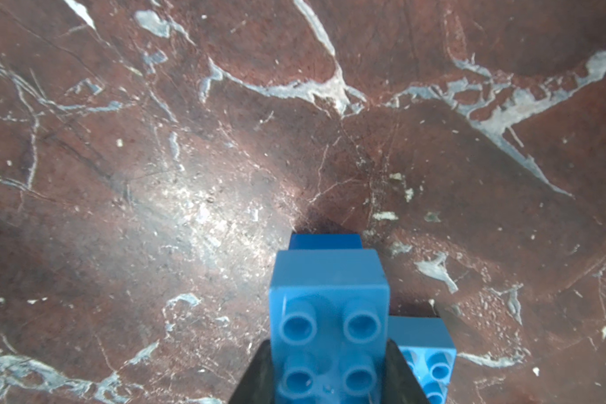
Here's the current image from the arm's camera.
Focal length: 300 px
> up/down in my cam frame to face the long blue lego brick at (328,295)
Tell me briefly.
Should be up.
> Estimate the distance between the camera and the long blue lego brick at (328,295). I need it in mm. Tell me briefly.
Depth: 78 mm.
